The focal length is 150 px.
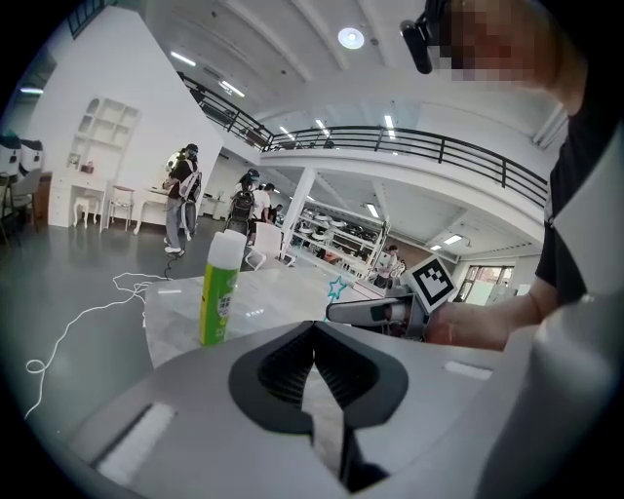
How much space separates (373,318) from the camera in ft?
0.625

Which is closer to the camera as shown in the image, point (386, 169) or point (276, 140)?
point (386, 169)

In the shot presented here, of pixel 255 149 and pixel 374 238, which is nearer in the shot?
pixel 374 238

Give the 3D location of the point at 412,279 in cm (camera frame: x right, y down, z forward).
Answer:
(15.0, 4.5, 19.0)

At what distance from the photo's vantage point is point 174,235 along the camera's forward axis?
165.3 cm

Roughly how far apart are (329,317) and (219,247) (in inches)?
7.73

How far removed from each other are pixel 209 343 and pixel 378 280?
391.1cm

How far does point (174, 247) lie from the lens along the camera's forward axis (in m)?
1.675

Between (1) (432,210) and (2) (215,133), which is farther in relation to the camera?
(1) (432,210)

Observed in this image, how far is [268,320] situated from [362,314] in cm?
31.2

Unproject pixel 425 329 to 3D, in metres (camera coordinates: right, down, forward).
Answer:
(0.165, 0.118, 0.165)

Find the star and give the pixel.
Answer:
(337, 287)

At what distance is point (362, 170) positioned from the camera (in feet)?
8.436

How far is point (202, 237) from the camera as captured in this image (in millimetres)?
2823

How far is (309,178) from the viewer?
329.7 centimetres

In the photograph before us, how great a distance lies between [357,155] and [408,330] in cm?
316.2

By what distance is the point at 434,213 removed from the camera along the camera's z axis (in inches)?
126.14

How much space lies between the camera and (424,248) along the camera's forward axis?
518.4cm
